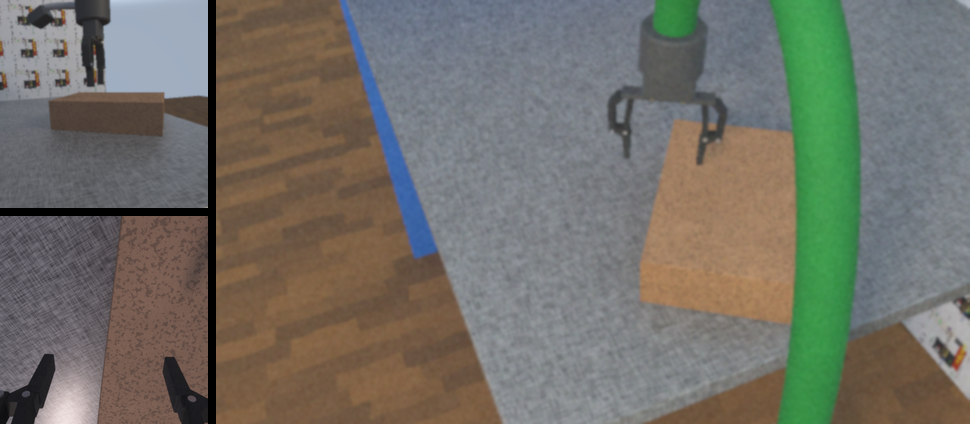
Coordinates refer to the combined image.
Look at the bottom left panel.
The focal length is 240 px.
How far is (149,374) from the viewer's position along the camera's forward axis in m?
0.218

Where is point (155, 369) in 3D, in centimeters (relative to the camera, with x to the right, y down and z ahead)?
(4.7, 4.4, 21.5)

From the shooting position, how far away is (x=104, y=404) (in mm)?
241

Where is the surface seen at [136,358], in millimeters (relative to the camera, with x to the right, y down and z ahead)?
(29, 34, 210)

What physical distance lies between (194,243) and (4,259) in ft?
0.609

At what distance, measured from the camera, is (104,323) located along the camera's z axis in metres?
0.276

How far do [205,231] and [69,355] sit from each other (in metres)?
0.209

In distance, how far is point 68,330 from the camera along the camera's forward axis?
284 mm

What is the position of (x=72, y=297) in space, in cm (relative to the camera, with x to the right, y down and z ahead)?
(-3.5, -2.5, 26.2)

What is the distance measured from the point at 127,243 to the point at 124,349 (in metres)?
0.089

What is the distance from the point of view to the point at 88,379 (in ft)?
1.047

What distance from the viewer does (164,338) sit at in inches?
7.80

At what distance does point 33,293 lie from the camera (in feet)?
0.863

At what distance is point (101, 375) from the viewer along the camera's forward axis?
1.030 feet

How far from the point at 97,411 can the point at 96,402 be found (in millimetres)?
18

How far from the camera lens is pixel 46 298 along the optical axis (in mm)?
265

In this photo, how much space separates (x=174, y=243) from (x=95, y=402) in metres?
0.254
